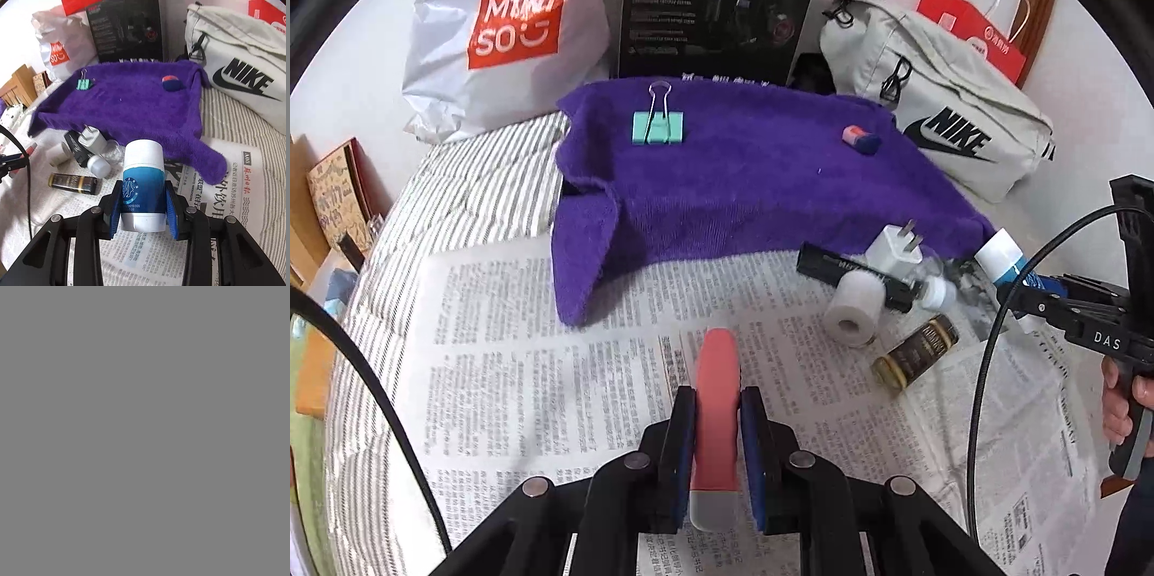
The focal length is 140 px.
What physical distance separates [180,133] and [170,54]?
0.376 metres

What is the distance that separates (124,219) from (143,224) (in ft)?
0.048

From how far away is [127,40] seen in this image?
29.6 centimetres

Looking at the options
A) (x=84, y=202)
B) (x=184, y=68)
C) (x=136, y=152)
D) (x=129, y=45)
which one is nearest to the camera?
(x=136, y=152)

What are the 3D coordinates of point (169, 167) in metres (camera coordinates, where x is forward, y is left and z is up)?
(0.159, -0.032, -0.030)

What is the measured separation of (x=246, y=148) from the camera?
14.9cm

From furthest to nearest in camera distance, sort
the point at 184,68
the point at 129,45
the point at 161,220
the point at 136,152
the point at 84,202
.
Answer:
1. the point at 129,45
2. the point at 184,68
3. the point at 84,202
4. the point at 136,152
5. the point at 161,220

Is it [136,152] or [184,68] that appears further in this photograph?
[184,68]

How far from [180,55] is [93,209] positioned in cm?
42.3

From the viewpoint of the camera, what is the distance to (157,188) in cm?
9.3

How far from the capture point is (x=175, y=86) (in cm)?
24.1

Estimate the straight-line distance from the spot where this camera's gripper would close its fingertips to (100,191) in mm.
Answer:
61

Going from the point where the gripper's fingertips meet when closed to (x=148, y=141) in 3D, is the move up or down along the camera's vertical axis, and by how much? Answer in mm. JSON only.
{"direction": "up", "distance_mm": 44}

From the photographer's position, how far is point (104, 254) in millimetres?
102

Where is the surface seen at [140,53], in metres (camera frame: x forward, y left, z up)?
(0.323, 0.009, 0.254)

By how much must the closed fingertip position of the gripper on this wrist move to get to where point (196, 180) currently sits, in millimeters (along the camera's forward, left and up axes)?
(18, -60, 0)

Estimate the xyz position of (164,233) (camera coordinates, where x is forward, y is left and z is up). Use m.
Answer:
(0.115, -0.022, -0.092)

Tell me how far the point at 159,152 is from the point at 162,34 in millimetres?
335

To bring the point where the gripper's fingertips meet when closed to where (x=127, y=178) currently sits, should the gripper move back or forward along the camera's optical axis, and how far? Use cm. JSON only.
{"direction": "back", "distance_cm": 2.7}

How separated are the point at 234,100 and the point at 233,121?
0.232 ft

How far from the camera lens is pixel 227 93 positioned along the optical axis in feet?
0.746

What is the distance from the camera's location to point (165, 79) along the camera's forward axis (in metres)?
0.244

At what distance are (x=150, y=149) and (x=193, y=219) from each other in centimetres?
6.4

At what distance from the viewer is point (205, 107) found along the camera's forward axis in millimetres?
219

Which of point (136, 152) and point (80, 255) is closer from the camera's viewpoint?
point (80, 255)

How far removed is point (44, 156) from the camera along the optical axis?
0.200 metres

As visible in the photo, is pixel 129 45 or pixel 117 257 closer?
pixel 117 257
